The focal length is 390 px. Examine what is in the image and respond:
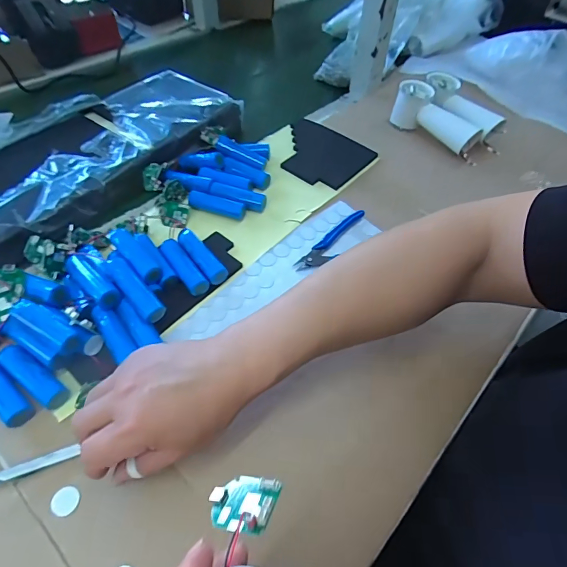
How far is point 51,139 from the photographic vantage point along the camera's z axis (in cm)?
58.2

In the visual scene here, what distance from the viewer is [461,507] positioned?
293mm

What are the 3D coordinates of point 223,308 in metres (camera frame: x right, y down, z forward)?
(-0.064, 0.026, 0.412)

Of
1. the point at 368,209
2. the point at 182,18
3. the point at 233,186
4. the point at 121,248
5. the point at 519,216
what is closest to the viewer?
the point at 519,216

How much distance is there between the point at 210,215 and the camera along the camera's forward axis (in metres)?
0.490

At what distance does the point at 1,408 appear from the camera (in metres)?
0.328

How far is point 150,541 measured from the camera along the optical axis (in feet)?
0.948

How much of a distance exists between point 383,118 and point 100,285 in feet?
1.802

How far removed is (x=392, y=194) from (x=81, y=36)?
0.649m

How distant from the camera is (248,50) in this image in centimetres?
91.5

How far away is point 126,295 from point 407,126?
0.515 m

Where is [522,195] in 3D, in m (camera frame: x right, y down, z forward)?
(0.191, -0.070, 0.306)

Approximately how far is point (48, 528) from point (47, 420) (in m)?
0.083

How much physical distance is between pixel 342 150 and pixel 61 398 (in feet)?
1.576

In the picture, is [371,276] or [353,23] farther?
[353,23]

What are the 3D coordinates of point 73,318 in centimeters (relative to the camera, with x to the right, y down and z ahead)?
(-18.8, 3.1, 34.9)

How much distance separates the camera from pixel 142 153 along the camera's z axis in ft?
1.698

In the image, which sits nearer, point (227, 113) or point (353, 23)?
point (227, 113)

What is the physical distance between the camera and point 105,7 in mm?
761

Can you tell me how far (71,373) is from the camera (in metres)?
0.362

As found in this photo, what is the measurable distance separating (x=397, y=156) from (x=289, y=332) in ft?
1.337

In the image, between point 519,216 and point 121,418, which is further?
point 519,216

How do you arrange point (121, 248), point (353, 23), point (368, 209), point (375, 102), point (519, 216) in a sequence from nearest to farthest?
point (519, 216) → point (121, 248) → point (368, 209) → point (375, 102) → point (353, 23)
